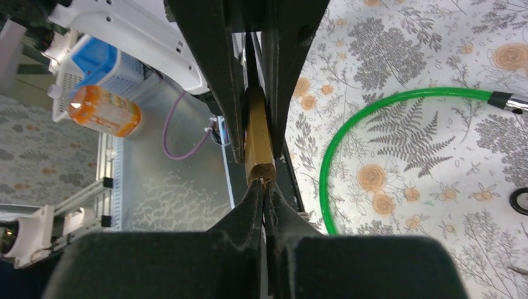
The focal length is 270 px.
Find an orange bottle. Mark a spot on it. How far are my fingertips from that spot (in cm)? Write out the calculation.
Where the fingertips would meet: pixel (265, 185), depth: about 14.9 cm
Orange bottle: pixel (101, 111), depth: about 65.2 cm
Forward = object depth - fingertip depth = 65.2 - 14.9 = 50.3 cm
Right of the fingertips: about -40.1 cm
Down from the fingertips: about -11.8 cm
Straight-line distance = sqrt(forward^2 + right^2 + down^2) = sqrt(50.3^2 + (-40.1)^2 + (-11.8)^2) = 65.4 cm
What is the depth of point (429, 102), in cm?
38.3
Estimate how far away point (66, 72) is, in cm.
90.2
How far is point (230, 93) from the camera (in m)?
0.125
